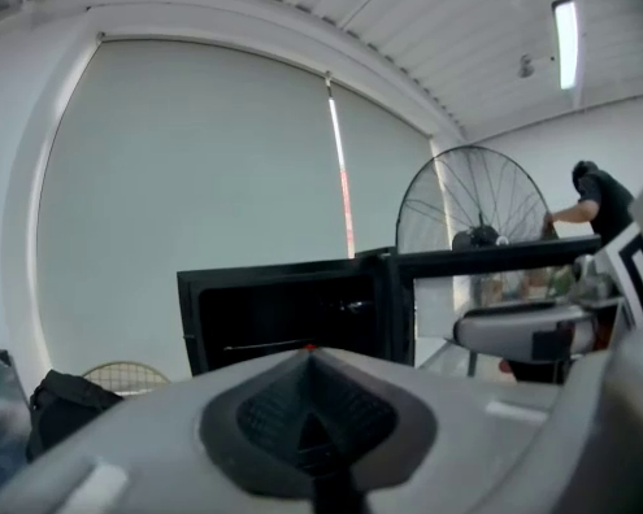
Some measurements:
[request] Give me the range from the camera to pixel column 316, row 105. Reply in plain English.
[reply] The camera sees pixel column 316, row 105 at a depth of 1325 mm.
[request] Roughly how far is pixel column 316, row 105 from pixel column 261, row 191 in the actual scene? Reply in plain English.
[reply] The distance of pixel column 316, row 105 from pixel column 261, row 191 is about 928 mm.
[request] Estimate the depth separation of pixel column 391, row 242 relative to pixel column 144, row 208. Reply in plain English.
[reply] The extra depth of pixel column 391, row 242 over pixel column 144, row 208 is 980 mm.
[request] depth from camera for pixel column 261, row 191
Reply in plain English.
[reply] The distance between the lens and pixel column 261, row 191 is 1052 mm.
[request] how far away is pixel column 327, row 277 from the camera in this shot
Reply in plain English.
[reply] Pixel column 327, row 277 is at a depth of 372 mm.
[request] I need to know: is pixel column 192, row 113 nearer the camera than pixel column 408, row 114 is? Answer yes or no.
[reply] yes
